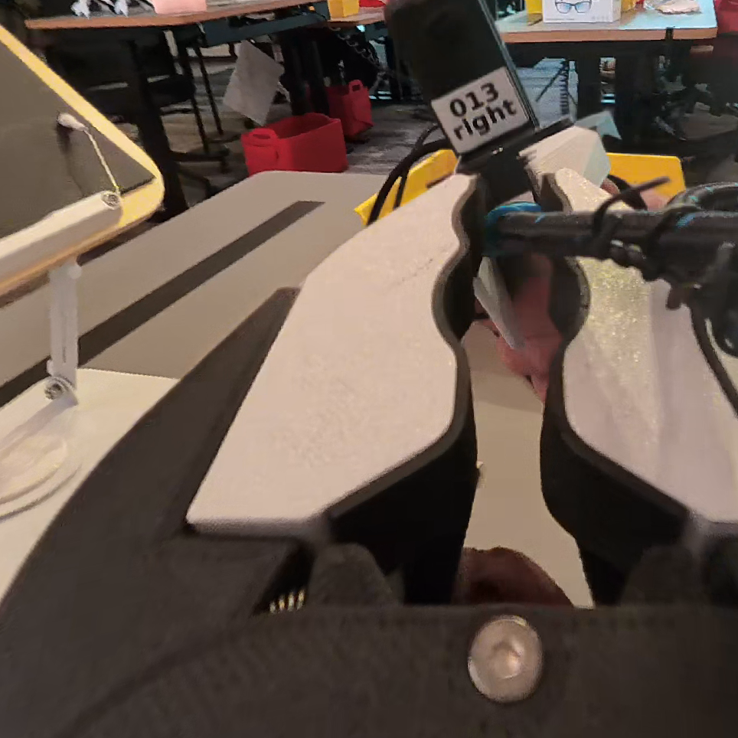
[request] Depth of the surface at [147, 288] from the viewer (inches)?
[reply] 29.8 in
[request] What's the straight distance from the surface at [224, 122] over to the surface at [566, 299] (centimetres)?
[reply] 475.9 cm
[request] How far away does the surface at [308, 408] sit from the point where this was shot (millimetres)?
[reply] 81 mm
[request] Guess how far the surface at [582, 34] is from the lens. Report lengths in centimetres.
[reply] 156.8 cm
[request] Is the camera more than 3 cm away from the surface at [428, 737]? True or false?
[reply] true
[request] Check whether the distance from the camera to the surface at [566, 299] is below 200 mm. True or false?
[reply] true
